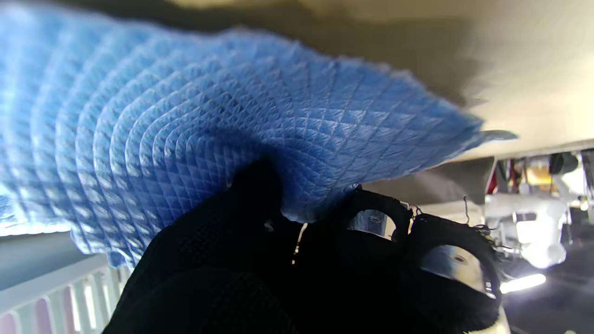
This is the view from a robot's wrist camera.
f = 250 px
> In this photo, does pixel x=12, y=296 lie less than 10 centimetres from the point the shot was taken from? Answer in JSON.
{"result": false}
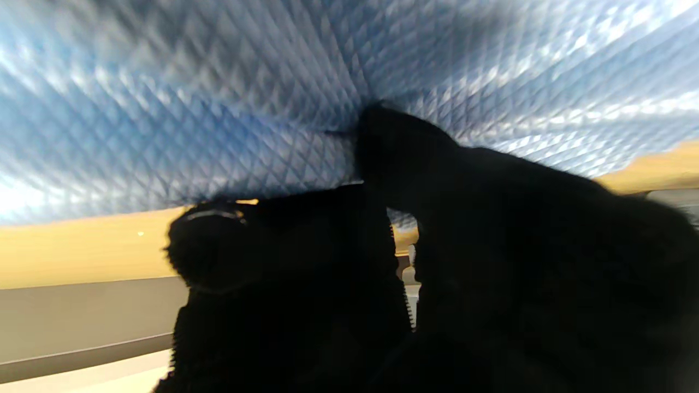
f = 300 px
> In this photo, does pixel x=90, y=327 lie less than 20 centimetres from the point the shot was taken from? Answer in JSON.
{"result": false}
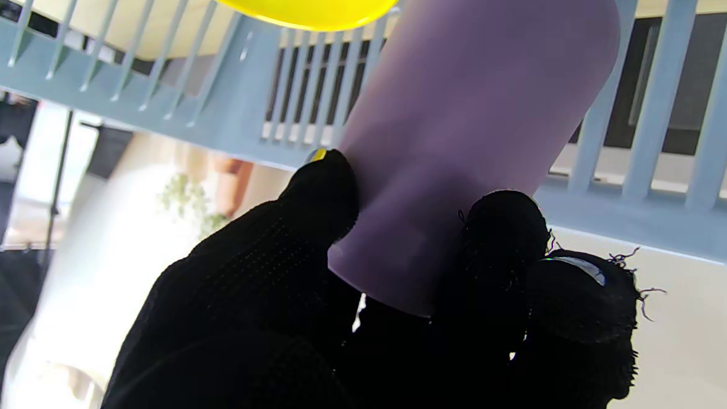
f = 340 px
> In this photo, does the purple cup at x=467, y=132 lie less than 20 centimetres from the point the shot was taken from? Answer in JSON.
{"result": true}
